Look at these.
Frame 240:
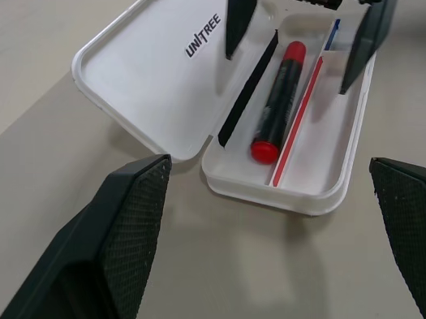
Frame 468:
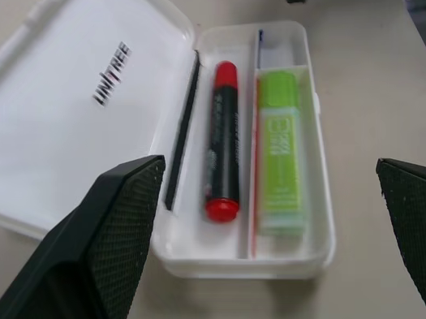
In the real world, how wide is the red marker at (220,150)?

1.7 cm

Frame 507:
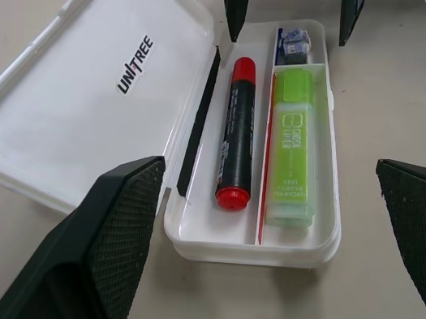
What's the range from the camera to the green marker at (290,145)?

18.3 cm

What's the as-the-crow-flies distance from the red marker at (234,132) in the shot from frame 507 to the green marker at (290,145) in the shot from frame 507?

3.4 cm

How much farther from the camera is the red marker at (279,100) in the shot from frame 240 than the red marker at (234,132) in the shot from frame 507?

3.2 cm

